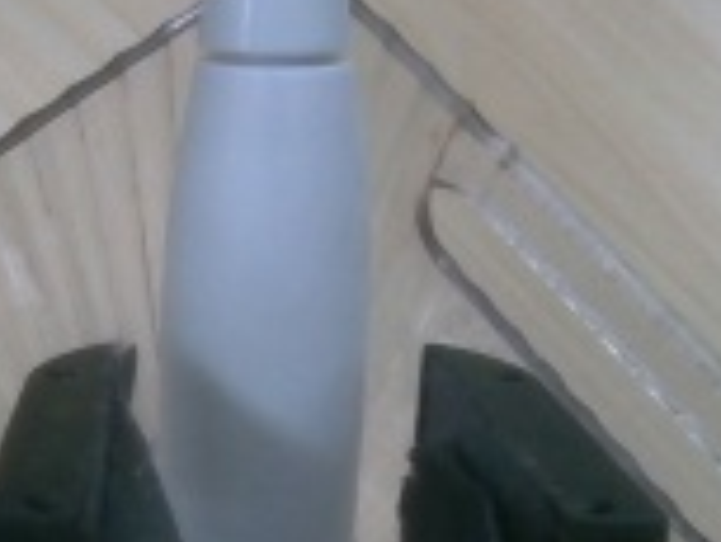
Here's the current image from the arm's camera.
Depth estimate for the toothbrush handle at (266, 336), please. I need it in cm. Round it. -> Approx. 9 cm.
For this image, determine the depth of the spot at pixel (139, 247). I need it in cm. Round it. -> Approx. 23 cm.
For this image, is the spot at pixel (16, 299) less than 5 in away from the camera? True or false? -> False.
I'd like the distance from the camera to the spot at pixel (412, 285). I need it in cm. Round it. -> Approx. 23 cm.
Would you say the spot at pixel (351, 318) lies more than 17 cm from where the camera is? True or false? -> False.
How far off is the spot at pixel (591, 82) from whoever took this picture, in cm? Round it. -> Approx. 27 cm.
